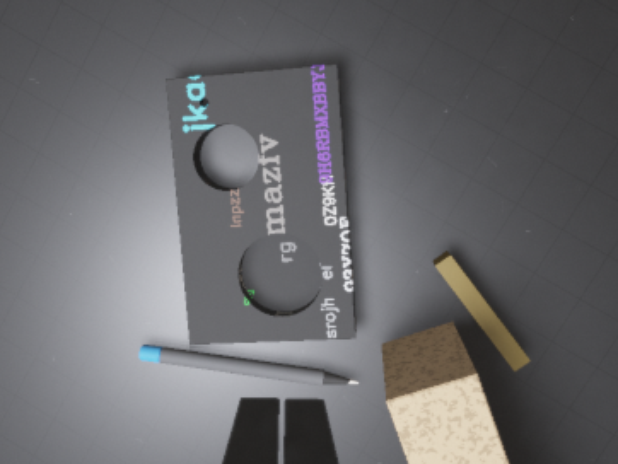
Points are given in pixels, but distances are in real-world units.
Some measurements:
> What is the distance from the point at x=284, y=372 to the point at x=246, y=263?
roughly 0.069 metres
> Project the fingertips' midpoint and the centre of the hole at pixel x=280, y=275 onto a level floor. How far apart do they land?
roughly 0.032 metres
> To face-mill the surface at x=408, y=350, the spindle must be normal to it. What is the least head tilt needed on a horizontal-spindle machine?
roughly 0 deg
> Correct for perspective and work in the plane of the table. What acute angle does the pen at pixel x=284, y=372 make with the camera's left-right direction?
roughly 6 deg
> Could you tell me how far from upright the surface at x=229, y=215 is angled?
roughly 90 deg
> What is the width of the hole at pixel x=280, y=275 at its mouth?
roughly 0.049 metres
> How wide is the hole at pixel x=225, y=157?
roughly 0.038 metres
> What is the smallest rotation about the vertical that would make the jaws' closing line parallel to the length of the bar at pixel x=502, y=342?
roughly 51 deg
